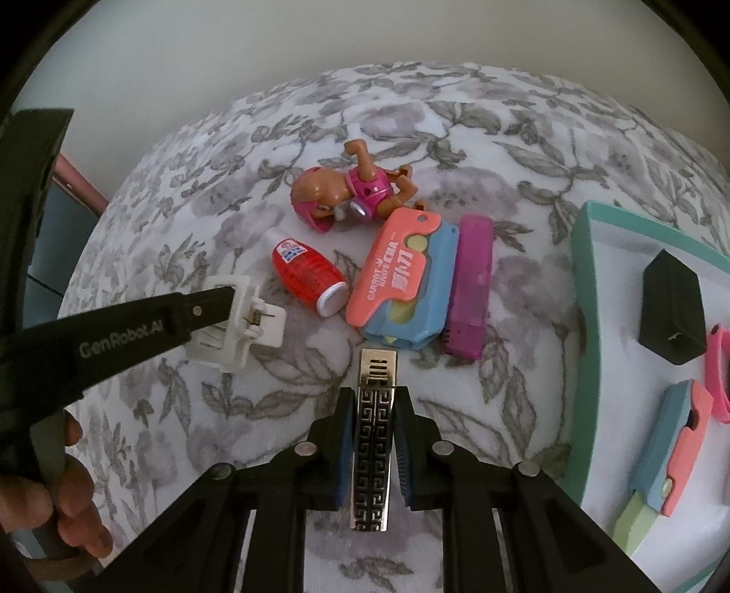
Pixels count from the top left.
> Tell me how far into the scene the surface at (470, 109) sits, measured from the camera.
Around 171 mm
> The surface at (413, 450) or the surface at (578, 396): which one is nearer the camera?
The surface at (413, 450)
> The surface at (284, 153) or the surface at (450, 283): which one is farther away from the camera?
The surface at (284, 153)
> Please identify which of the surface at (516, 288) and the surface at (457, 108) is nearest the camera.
The surface at (516, 288)
